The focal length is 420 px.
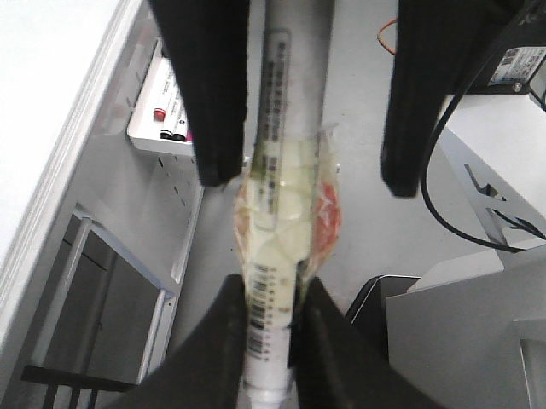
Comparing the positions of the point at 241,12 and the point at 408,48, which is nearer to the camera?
the point at 408,48

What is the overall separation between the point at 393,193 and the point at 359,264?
105.1 cm

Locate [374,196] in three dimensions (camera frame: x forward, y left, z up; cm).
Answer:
(119.7, -28.6, -2.5)

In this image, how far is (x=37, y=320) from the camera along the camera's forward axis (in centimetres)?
34.8

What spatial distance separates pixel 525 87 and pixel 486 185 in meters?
0.110

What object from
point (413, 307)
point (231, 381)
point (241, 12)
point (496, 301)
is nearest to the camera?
point (231, 381)

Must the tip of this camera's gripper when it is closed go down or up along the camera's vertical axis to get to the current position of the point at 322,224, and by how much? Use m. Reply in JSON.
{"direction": "up", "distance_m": 0.024}

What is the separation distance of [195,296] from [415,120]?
1051 millimetres

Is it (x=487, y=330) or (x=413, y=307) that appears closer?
(x=487, y=330)

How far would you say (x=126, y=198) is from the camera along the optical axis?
485 mm

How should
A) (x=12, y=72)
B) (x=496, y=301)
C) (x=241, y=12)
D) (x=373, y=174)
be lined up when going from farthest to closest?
1. (x=373, y=174)
2. (x=496, y=301)
3. (x=12, y=72)
4. (x=241, y=12)

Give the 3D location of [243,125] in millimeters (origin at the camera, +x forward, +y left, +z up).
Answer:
(102, 7, 15)

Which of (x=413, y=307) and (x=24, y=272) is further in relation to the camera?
(x=413, y=307)

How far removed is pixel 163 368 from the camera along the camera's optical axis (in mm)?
71

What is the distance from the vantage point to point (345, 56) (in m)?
1.466

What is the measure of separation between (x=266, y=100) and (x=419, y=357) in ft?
2.358

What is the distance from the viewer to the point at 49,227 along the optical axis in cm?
28.8

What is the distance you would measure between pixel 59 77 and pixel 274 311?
0.294 meters

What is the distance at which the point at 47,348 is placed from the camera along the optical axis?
364mm

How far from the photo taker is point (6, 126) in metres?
0.282

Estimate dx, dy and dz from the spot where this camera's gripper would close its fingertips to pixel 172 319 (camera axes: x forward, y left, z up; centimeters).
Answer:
(54.7, 15.8, -17.4)

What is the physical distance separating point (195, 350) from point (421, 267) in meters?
1.103

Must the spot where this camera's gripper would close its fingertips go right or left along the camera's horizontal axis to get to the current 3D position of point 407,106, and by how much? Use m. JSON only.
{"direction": "right", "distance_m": 0.026}

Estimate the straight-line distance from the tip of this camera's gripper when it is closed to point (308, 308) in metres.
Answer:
0.024

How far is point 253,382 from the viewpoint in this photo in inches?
4.04

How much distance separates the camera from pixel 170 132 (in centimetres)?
48.9

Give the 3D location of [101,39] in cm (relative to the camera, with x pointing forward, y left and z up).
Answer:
(35.6, 14.4, 12.4)
